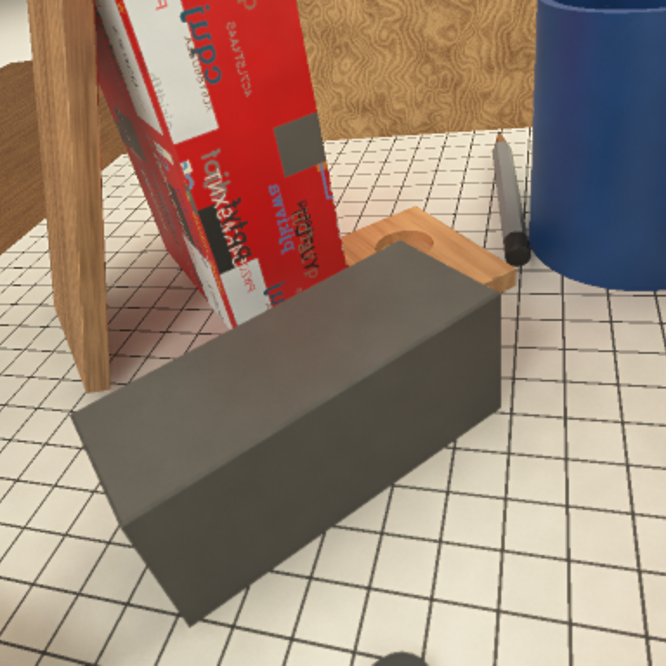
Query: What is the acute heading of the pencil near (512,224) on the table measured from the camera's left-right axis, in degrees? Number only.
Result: 81
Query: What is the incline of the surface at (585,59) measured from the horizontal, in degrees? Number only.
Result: 90
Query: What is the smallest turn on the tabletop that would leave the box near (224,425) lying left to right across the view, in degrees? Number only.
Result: 34
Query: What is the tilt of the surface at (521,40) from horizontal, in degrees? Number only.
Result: 90
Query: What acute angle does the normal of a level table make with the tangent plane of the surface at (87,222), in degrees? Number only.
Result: 0
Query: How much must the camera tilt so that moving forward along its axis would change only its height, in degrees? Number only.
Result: 52
